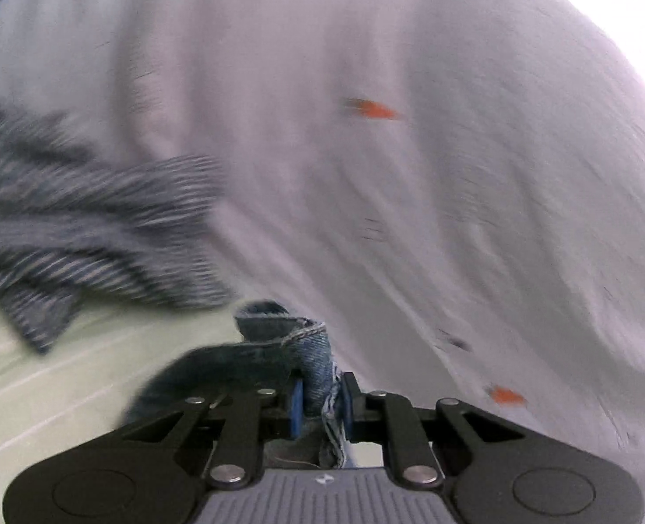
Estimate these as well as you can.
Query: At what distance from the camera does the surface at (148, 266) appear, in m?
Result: Approximately 0.296 meters.
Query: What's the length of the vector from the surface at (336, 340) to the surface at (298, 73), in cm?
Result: They're about 41.1 centimeters apart.
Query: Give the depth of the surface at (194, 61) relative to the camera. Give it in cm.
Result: Maybe 39.9 centimeters.
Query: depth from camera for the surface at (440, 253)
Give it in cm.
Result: It's roughly 43.5 centimeters from the lens.
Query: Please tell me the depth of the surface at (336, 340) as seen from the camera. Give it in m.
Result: It's roughly 0.490 meters from the lens.
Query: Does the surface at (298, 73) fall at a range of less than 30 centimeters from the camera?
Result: no
